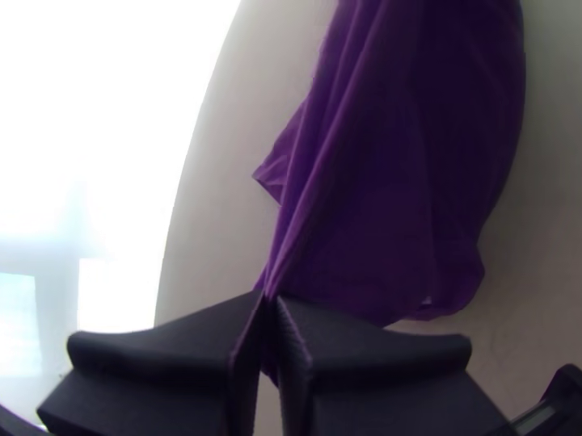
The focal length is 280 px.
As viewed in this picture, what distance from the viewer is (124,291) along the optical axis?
1.758 feet

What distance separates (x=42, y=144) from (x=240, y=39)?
412 mm

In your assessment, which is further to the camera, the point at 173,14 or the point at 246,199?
the point at 173,14

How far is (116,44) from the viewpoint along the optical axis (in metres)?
0.393

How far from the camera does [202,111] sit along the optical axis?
0.450m

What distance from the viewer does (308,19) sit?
314mm

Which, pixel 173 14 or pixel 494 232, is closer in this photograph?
pixel 494 232

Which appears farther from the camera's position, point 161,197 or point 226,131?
point 161,197

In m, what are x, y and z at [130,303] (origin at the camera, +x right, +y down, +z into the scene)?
(-0.370, 0.201, 0.550)

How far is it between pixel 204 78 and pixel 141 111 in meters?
0.144

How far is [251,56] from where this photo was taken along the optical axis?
15.00 inches

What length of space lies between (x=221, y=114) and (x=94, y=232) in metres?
0.351

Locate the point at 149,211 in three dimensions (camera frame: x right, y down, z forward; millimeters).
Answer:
(-299, -14, 542)

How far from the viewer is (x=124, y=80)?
431mm

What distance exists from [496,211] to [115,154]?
0.589 metres

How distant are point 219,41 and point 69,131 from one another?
0.343 metres

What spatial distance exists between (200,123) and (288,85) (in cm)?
20.1

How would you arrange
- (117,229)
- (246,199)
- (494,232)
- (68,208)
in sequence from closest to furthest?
(494,232), (246,199), (68,208), (117,229)

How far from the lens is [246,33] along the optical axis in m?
0.404

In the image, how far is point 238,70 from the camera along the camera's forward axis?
39.9 cm

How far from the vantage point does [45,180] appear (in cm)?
36.7

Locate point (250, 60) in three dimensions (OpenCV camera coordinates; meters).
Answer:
(-0.057, -0.246, 0.381)

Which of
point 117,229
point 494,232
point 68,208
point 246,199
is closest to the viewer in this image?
point 494,232
